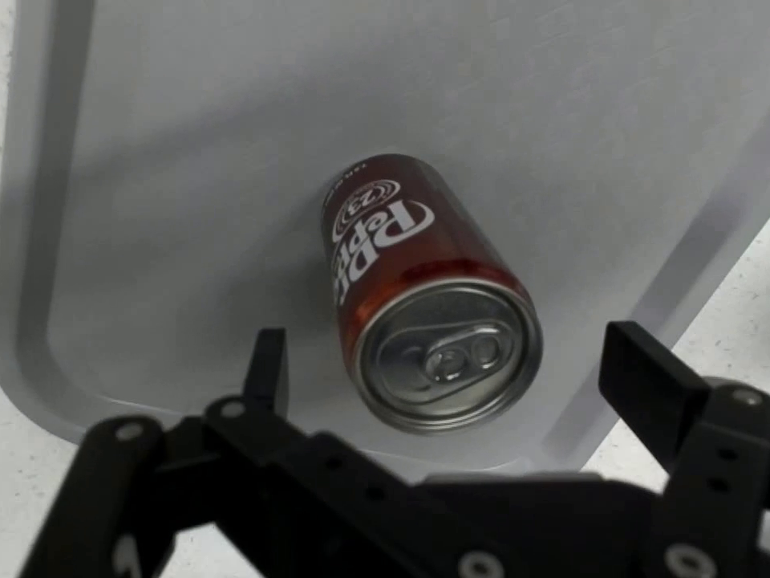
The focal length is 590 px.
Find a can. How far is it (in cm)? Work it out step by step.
Position in the image: (442, 342)
Endpoints: (337, 320), (503, 262)
Apparent size = √((503 − 337)² + (320 − 262)²) = 176 px
Physical size ≈ 5.0 cm
Distance = focal length × physical size ÷ apparent size = 590 × 5.0 ÷ 176 = 16.8 cm
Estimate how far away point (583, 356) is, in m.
0.30
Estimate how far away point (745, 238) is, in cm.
26.0
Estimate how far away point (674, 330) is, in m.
0.28
